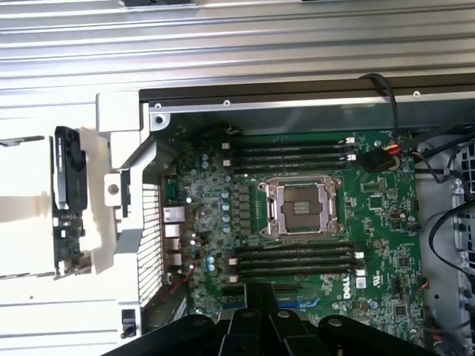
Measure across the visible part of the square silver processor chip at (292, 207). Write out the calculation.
True span ~ 8.3 cm
Opposite edges: (267, 209), (336, 206)
Apparent span = sqrt((336 - 267)**2 + (209 - 206)**2) = 69 px
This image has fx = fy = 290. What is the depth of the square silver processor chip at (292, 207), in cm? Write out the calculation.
Distance = focal length * true span / apparent span = 290 * 8.3 / 69 = 34.9 cm
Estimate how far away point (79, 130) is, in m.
0.364
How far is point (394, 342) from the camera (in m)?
0.087
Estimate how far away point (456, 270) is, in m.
0.361
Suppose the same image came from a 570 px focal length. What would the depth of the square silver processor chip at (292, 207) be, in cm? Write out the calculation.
Distance = focal length * true span / apparent span = 570 * 8.3 / 69 = 68.6 cm
